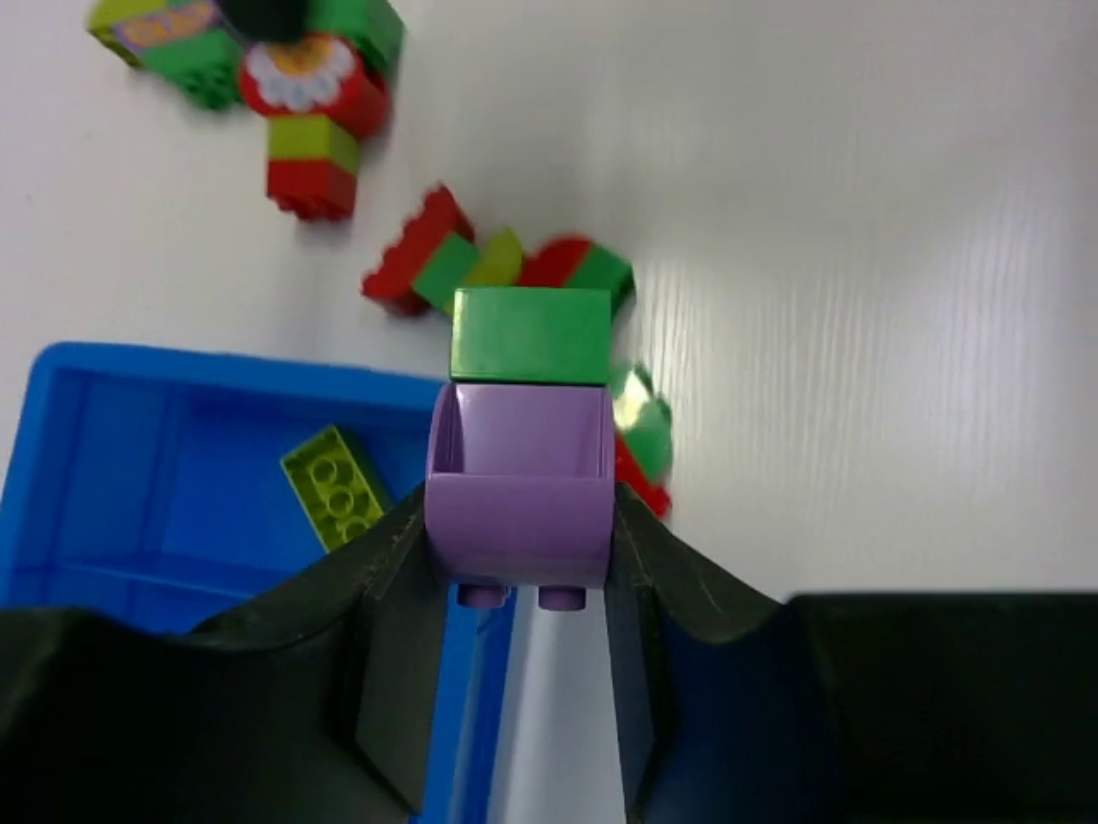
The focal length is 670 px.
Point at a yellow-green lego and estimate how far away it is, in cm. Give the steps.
Position in the image: (337, 484)
Endpoints: (303, 504), (370, 466)
Size in pixels = √((370 - 303)² + (504 - 466)²) = 77 px
Real size ≈ 3.6 cm
Depth = focal length · real size / size in pixels = 670 · 3.6 / 77 = 31.3 cm
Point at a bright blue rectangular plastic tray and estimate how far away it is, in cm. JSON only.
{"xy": [150, 510], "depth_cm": 32.6}
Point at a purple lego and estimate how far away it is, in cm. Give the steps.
Position in the image: (520, 455)
Endpoints: (516, 585), (522, 386)
Size in pixels = √((522 - 516)² + (585 - 386)²) = 199 px
Real size ≈ 3.7 cm
Depth = focal length · real size / size in pixels = 670 · 3.7 / 199 = 12.5 cm
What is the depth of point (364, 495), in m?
0.305
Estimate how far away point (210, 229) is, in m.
0.360
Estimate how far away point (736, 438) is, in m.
0.300
